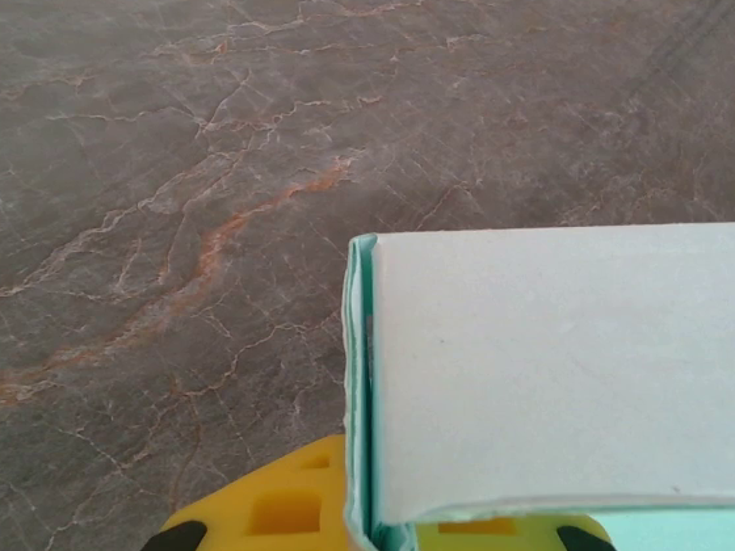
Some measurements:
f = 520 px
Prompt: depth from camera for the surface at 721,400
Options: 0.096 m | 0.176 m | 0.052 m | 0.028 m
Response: 0.052 m

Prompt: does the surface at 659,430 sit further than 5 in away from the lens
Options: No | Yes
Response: No

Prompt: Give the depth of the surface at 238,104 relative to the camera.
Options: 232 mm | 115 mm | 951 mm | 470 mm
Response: 232 mm

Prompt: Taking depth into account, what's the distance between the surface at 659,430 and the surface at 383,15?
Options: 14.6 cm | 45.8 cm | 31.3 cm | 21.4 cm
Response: 31.3 cm

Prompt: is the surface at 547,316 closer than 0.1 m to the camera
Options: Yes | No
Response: Yes

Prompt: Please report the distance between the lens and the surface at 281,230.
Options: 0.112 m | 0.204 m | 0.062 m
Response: 0.204 m

